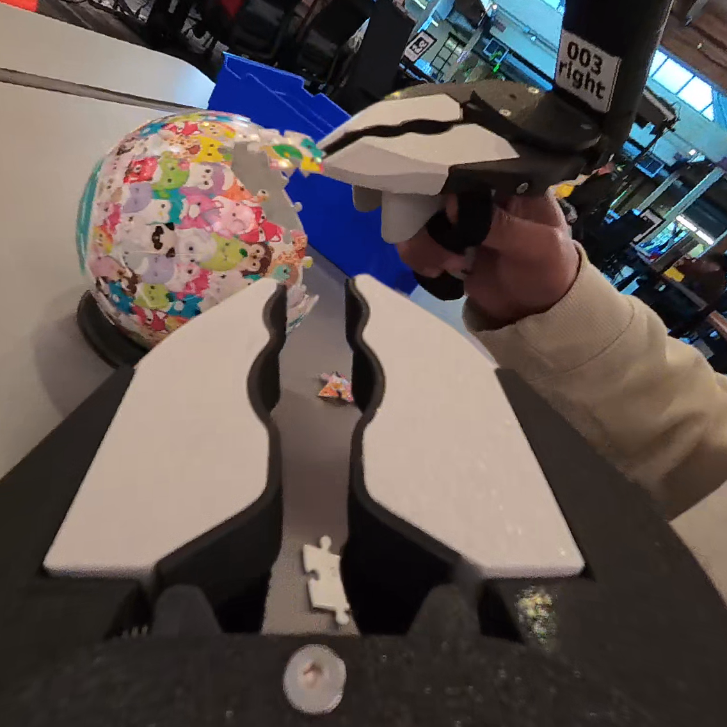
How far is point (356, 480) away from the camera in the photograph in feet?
0.248

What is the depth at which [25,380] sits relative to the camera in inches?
8.69

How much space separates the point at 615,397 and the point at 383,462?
325mm

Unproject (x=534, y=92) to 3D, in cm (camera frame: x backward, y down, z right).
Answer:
(-28.1, -15.0, 9.3)

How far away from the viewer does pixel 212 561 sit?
68 millimetres

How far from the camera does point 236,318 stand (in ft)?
0.348

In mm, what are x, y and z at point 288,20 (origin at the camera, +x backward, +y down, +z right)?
(-2867, -2046, -453)

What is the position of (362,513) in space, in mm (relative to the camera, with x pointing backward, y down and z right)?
(-73, 20, -1)

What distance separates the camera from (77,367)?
24.2 cm

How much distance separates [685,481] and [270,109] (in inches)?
18.19

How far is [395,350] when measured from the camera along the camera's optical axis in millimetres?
100

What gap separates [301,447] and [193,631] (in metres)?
0.250

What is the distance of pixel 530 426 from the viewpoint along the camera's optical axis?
0.086 metres

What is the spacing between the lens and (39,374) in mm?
226

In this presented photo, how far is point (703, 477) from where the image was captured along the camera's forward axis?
1.244 ft
